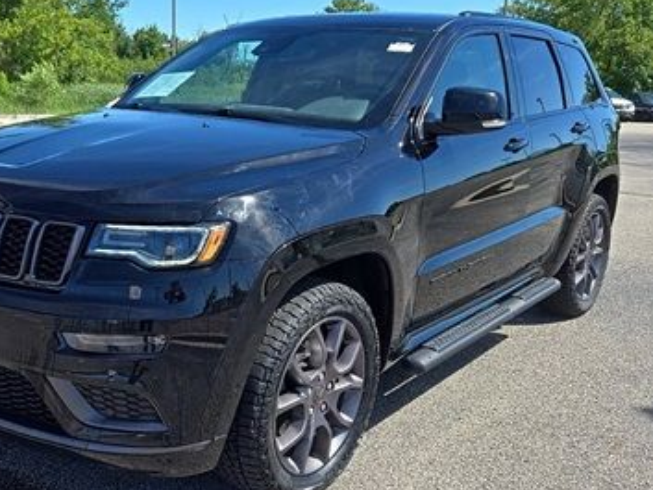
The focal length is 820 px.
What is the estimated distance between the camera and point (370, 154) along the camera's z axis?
324 centimetres

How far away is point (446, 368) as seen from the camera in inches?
182

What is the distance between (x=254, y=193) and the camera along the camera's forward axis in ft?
8.80

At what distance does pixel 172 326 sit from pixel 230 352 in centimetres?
22

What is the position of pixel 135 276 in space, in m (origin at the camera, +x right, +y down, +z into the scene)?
(-0.58, 0.10, 2.45)

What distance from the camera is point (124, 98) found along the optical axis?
4.29m

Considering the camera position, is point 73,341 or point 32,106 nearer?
point 73,341

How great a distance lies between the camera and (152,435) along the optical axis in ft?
8.28

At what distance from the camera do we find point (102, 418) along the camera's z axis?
2528mm

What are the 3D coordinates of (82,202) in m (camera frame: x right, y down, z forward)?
(-0.76, -0.13, 2.51)

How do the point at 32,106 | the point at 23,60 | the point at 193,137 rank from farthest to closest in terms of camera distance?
the point at 23,60
the point at 32,106
the point at 193,137

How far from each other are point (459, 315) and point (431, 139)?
36.2 inches

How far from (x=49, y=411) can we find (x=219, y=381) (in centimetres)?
56

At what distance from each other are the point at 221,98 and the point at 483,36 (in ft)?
4.65

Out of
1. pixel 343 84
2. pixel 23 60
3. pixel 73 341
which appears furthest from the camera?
pixel 23 60

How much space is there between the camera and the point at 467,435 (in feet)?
12.4

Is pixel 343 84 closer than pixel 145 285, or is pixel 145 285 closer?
pixel 145 285

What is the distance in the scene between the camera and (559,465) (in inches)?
140

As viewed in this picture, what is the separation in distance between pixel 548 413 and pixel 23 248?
2.67m

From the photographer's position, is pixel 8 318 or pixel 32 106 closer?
pixel 8 318

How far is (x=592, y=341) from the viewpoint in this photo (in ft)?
17.4

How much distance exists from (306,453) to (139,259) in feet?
3.45

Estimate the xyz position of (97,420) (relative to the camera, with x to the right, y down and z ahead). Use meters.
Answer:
(-0.71, 0.55, 2.52)
